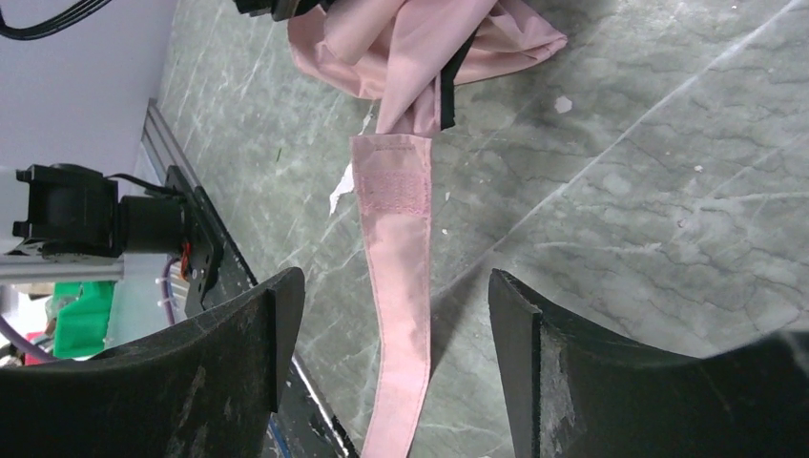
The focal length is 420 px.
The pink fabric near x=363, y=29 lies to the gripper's left.
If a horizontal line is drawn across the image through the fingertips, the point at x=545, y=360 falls below it.
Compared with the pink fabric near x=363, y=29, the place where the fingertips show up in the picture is lower.
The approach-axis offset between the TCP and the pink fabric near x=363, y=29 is 94 mm.
